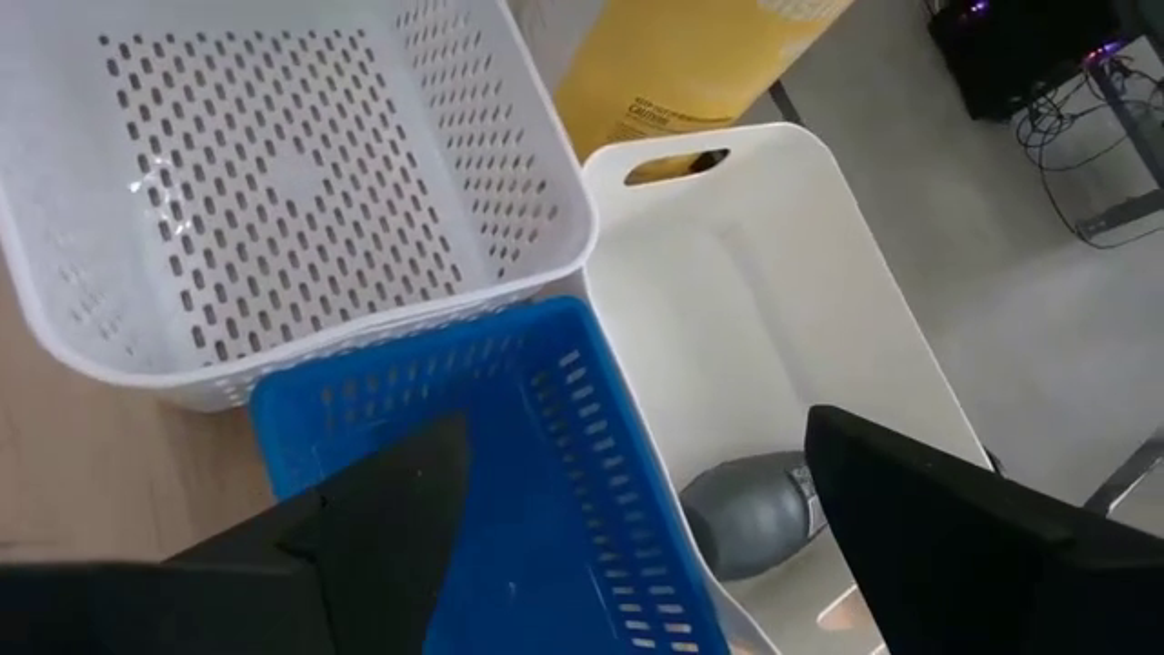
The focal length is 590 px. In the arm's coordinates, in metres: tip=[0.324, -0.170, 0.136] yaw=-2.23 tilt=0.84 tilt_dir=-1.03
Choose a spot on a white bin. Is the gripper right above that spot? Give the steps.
White bin: pixel (730, 273)
Where the gripper would land: (479, 508)
Gap right in the picture ≈ 0.127 m
Gap up in the picture ≈ 0.129 m
Picture right, in the arm's axes = (cos(yaw), sin(yaw)) = (cos(-2.23), sin(-2.23)) = (-0.612, -0.790)
Picture up, in the arm's axes = (-sin(yaw), cos(yaw)) = (0.790, -0.612)
Move = gap right × picture right + gap up × picture up = 0.127 × (-0.612, -0.790) + 0.129 × (0.790, -0.612) = (0.024, -0.179) m
Target = tip + move = (0.324, -0.170) + (0.024, -0.179) = (0.348, -0.349) m
Distance to move = √(0.024² + (-0.179)²) = 0.181 m
Lined up (within 0.02 m)? 0.181 ≥ 0.02, so no
